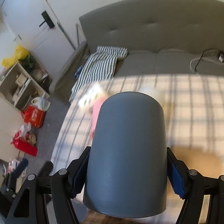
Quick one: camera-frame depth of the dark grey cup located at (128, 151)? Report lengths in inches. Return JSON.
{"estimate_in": 3.0}
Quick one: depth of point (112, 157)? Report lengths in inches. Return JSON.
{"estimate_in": 3.0}
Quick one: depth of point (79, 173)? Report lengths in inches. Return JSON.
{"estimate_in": 3.0}
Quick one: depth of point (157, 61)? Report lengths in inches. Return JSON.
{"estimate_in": 26.7}
